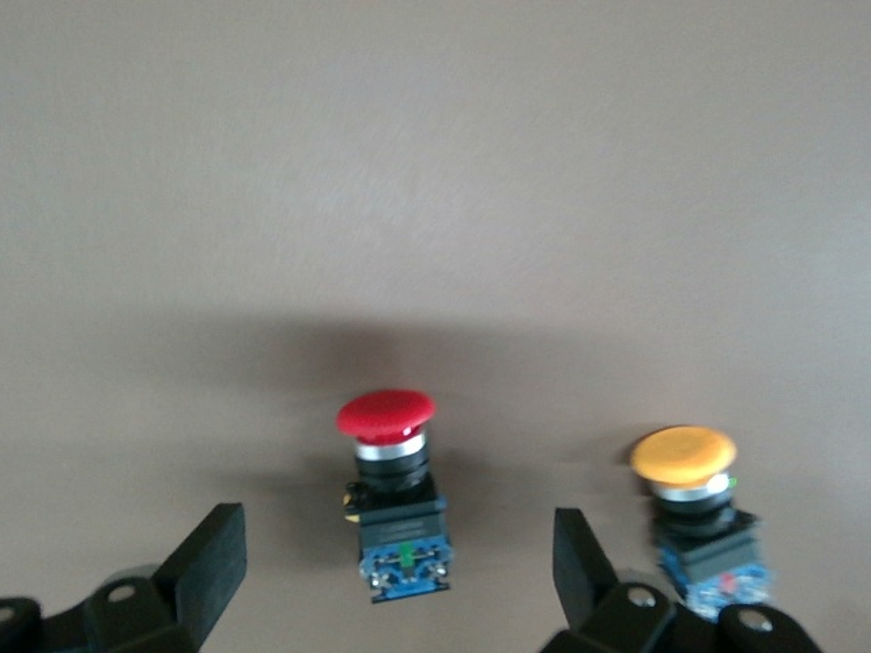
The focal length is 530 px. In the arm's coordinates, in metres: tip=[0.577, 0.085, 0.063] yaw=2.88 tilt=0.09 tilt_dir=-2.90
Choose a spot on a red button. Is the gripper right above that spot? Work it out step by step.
Red button: at (383, 418)
Going straight down, the gripper lands at: (401, 474)
Offset right in the picture ≈ -0.006 m
Offset up in the picture ≈ 0.023 m
Picture right, in the arm's axes = (cos(yaw), sin(yaw)) = (cos(2.88), sin(2.88)) = (-0.966, 0.259)
Picture up, in the arm's axes = (-sin(yaw), cos(yaw)) = (-0.259, -0.966)
Move = offset right × picture right + offset up × picture up = -0.006 × (-0.966, 0.259) + 0.023 × (-0.259, -0.966) = (0.000, -0.024) m
Goal = tip + move = (0.577, 0.085) + (0.000, -0.024) = (0.577, 0.061) m
Length of the move = √(0.000² + (-0.024)²) = 0.024 m
Lined up (within 0.02 m)? 0.024 ≥ 0.02, so no
